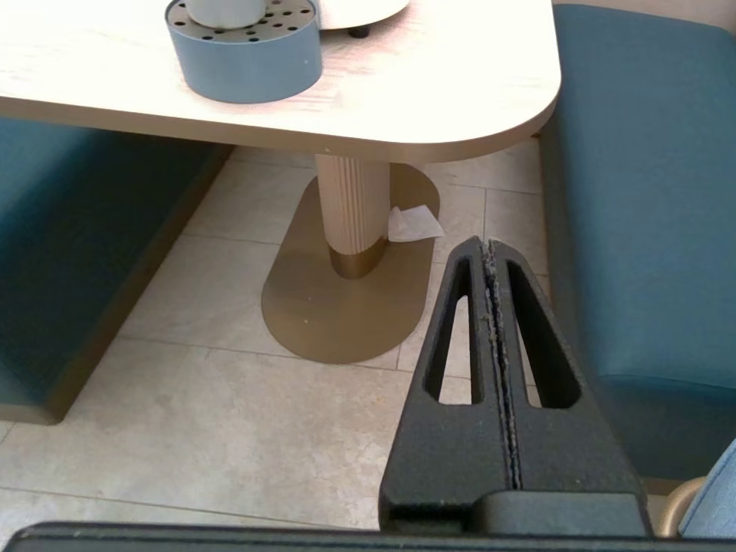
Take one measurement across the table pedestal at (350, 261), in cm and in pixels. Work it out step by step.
Real size ≈ 38.3 cm
Edge pixels: (279, 249), (428, 274)
Size in the image = √((428 - 279)² + (274 - 249)²) = 151 px
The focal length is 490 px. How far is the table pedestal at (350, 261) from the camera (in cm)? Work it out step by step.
Distance = focal length × real size / size in the image = 490 × 38.3 / 151 = 124.3 cm
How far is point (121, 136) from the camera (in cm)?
92.3
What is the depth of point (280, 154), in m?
1.46
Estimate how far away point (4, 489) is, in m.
0.86
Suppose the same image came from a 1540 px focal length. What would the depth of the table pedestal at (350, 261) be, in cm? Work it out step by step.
Distance = focal length × real size / size in the image = 1540 × 38.3 / 151 = 390.6 cm
